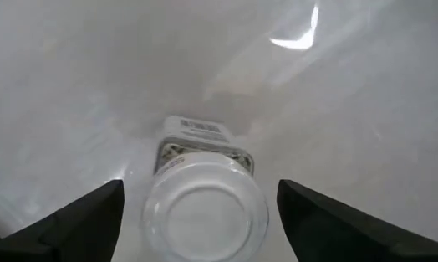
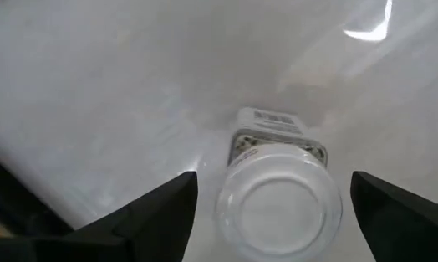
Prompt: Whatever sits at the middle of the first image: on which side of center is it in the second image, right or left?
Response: right

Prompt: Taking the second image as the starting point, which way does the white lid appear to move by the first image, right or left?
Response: left

